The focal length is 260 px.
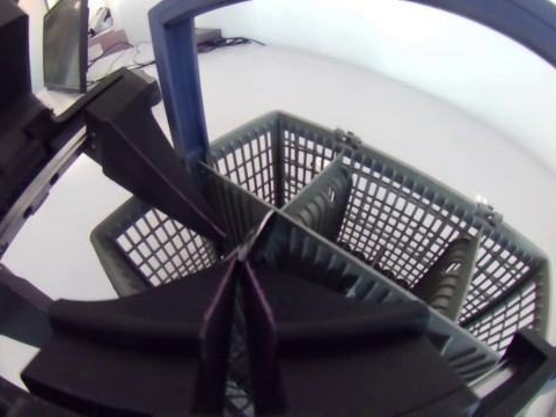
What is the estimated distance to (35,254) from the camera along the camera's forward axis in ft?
0.740

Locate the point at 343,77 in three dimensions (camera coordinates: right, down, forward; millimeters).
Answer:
(155, -291, 528)

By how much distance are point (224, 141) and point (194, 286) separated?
0.372 ft

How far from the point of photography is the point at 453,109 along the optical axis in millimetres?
447

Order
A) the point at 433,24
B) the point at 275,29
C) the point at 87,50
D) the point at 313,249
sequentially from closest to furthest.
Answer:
1. the point at 313,249
2. the point at 433,24
3. the point at 87,50
4. the point at 275,29

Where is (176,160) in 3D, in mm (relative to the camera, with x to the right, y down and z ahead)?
(-44, -21, 107)

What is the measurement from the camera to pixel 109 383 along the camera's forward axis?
3.0 cm

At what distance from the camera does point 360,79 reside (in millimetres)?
523

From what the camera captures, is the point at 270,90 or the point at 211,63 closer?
the point at 270,90

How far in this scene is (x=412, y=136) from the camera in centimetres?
37.0

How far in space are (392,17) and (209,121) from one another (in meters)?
0.471

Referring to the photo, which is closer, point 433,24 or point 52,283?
point 52,283

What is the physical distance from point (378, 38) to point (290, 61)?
0.236 m

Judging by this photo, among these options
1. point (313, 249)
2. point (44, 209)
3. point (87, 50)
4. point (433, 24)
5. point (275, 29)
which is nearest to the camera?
point (313, 249)

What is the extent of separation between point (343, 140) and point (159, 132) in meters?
0.112

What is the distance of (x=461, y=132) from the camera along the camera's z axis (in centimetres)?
38.7

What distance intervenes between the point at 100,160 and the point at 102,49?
2059mm

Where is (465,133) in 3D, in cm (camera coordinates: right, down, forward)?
(35.3, -12.9, 38.4)

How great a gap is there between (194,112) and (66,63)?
868 millimetres

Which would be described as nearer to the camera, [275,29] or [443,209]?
[443,209]

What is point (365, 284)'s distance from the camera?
11.1 centimetres

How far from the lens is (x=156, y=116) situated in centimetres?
42.8

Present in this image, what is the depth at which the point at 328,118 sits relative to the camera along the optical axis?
398 mm
